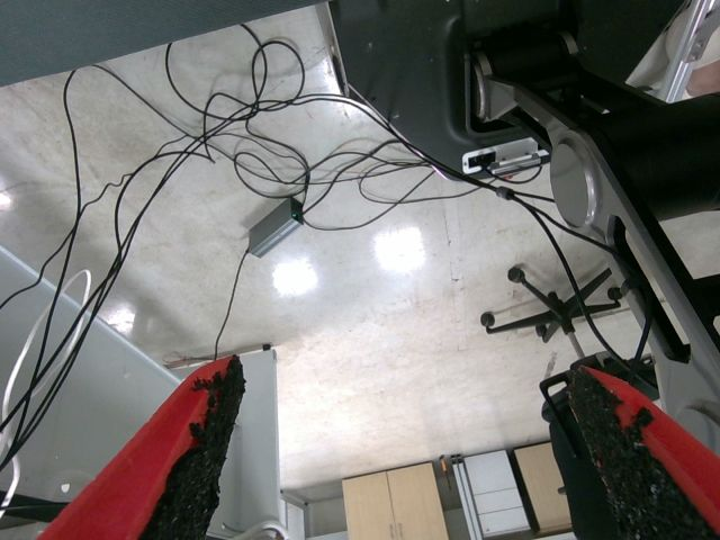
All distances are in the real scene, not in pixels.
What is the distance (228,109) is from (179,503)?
118.1 cm

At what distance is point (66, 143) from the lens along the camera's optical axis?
1.118 metres

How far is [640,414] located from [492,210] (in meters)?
1.555

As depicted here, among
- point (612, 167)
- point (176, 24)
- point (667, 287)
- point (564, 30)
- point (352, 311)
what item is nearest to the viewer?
point (176, 24)

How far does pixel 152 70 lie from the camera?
1.009 meters

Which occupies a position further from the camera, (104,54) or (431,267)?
(431,267)

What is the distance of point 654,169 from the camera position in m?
0.417

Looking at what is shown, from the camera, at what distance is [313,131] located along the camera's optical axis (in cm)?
120.4

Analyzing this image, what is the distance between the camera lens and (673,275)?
352 mm

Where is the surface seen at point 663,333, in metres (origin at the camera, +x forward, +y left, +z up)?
(0.386, -0.264, -0.053)

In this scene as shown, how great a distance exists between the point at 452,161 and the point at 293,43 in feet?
1.520

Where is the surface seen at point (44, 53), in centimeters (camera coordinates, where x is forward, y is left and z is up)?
(15.2, 11.3, 7.7)

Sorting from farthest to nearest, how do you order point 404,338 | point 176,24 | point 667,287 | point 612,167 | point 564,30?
point 404,338
point 564,30
point 612,167
point 667,287
point 176,24

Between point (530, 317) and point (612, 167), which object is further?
point (530, 317)

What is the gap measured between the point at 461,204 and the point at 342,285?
58.1 cm

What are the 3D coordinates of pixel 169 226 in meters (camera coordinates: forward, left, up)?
(1.404, 0.638, 0.153)

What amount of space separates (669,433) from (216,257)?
158.8cm

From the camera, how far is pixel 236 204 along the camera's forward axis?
1.370m

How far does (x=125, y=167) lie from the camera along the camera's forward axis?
1204 millimetres

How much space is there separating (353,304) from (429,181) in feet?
2.300

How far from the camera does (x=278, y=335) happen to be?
6.637 feet

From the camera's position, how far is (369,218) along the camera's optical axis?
59.12 inches

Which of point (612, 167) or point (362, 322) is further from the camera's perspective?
point (362, 322)
